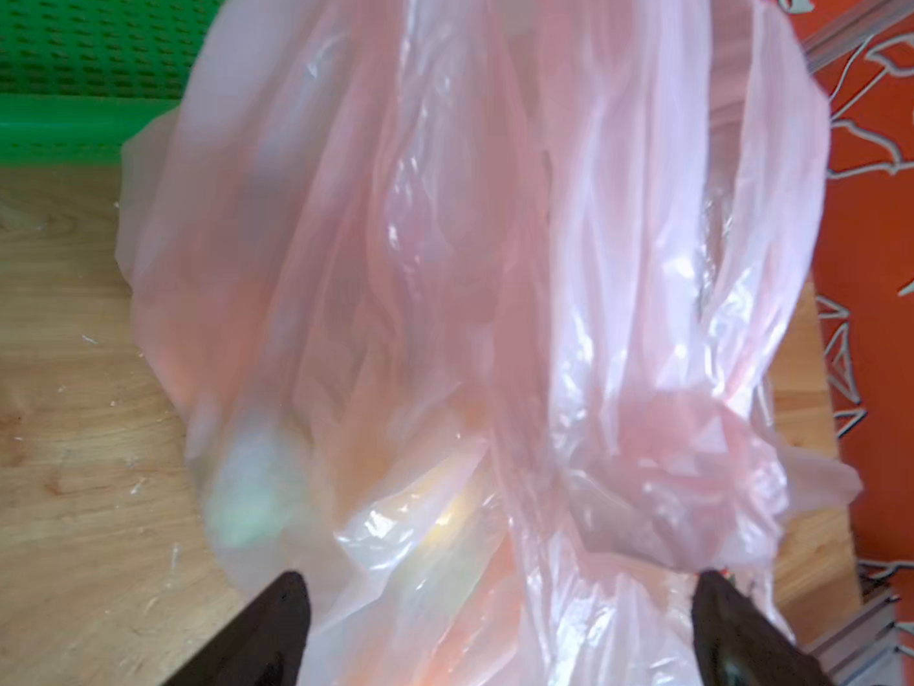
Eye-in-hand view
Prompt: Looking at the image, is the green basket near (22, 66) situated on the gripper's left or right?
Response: left

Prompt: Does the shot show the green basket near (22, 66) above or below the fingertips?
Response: above

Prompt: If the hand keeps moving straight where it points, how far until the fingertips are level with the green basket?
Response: 20.0 centimetres

